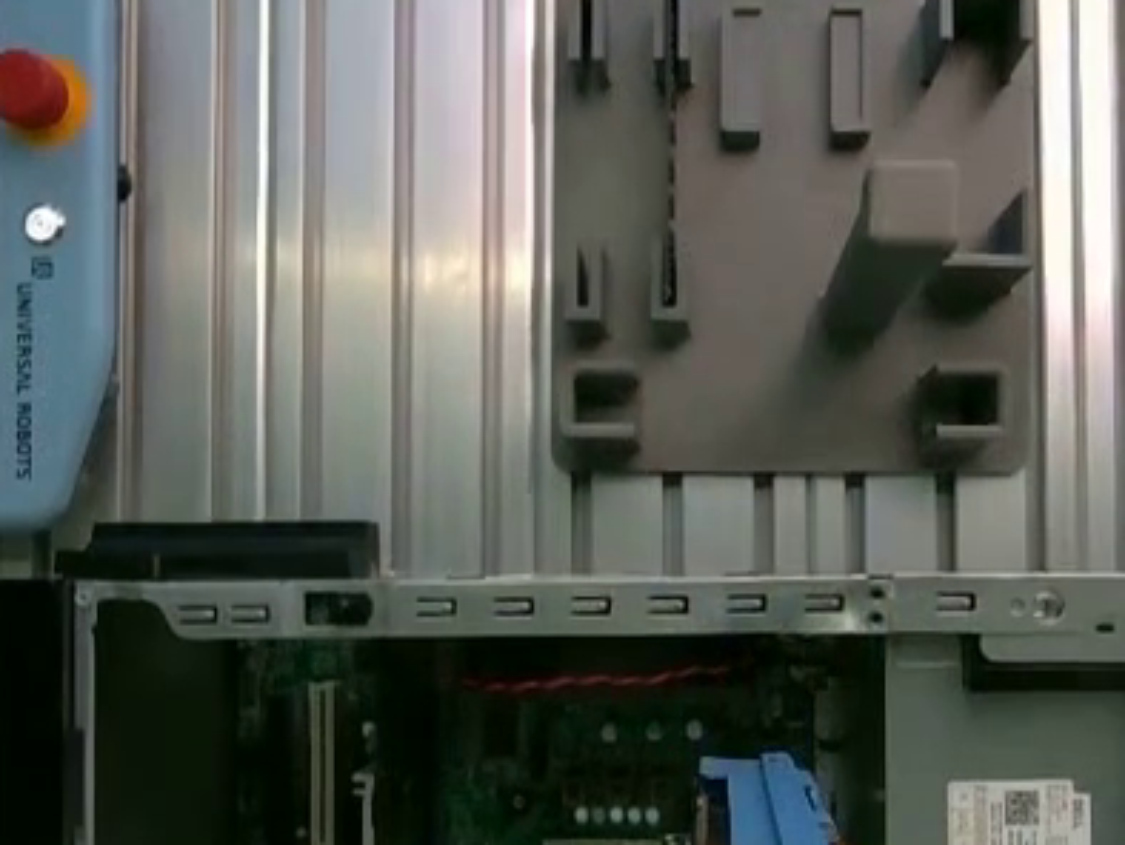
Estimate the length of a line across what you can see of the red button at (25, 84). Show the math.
True size: about 2.8 cm
Edge pixels: (25, 52), (25, 127)
Size in pixels = 127 - 52 = 75 px
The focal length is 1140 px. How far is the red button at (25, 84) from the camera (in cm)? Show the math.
Depth = focal length * true size / size in pixels = 1140 * 2.8 / 75 = 42.6 cm
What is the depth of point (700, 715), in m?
0.475
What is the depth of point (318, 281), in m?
0.492
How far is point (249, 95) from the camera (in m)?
0.495
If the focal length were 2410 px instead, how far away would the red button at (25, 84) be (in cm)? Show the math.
Depth = focal length * true size / size in pixels = 2410 * 2.8 / 75 = 90.0 cm
